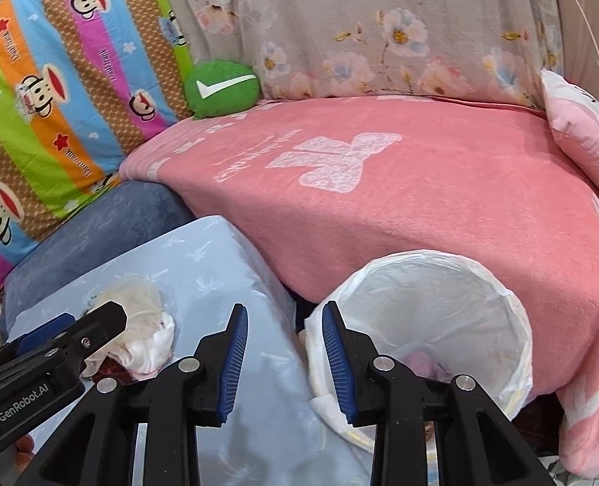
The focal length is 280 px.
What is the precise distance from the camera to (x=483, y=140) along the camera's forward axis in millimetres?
482

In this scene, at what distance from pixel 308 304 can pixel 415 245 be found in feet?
0.96

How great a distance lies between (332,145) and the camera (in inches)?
22.79

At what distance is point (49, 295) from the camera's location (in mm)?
453

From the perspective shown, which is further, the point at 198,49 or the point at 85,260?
the point at 198,49

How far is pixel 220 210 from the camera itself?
2.021 feet

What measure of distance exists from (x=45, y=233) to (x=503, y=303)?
4.204 feet

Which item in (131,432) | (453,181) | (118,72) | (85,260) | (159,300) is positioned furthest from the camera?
(118,72)

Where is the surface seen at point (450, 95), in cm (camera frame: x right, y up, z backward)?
(49.8, 47.9, -71.2)

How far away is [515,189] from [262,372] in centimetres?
45.9

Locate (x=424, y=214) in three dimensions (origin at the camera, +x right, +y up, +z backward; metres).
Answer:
(0.171, 0.040, -0.352)

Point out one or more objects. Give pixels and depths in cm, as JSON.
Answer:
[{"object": "white-lined bin", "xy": [502, 294], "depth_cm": 25.2}]

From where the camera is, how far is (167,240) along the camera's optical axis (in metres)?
0.51

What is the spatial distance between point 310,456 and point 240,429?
7.3 cm

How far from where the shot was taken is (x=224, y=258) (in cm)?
42.9

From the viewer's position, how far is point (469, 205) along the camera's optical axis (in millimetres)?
345

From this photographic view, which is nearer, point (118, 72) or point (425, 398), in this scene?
point (425, 398)

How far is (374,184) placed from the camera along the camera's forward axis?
0.43 metres
